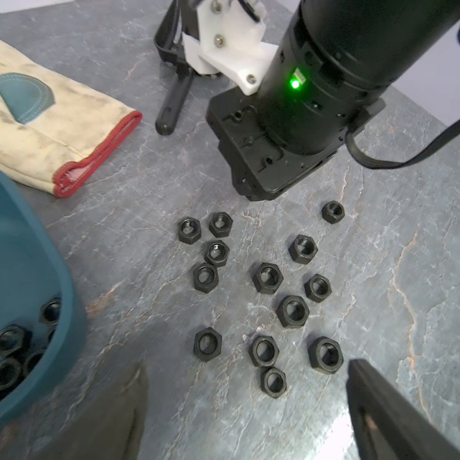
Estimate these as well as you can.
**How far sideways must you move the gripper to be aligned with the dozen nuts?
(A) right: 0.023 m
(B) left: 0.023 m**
A

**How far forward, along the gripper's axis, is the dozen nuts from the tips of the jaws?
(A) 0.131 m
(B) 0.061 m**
A

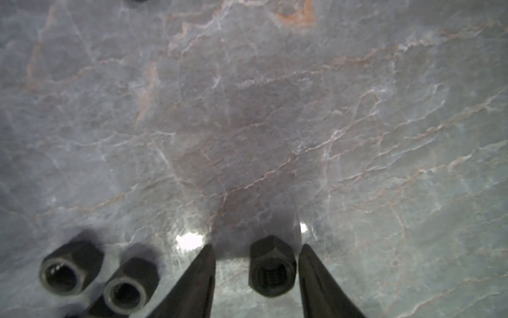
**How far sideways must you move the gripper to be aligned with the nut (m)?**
Right: 0.009 m

